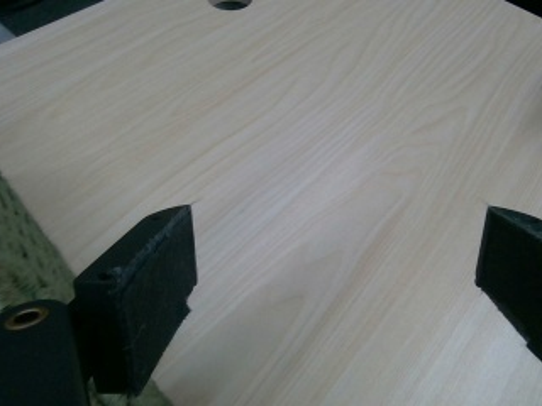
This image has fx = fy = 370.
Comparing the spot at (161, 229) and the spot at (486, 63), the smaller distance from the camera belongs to the spot at (161, 229).
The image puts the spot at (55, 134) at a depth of twelve inches.
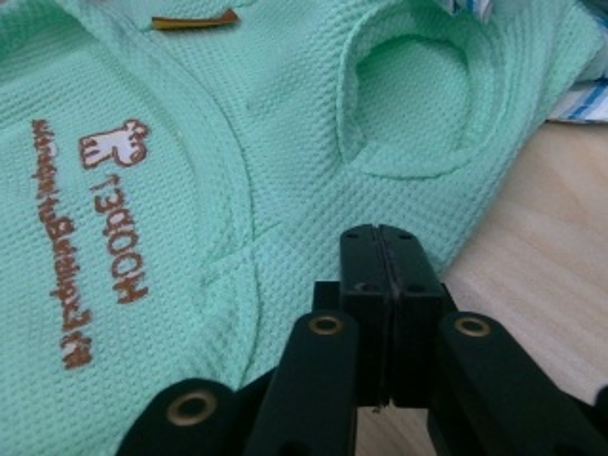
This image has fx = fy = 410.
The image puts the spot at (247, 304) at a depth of four inches.
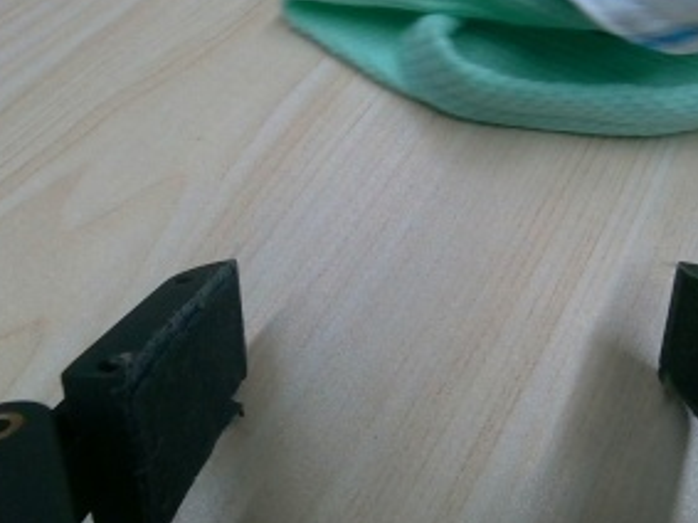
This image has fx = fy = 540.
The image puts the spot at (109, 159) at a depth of five inches.
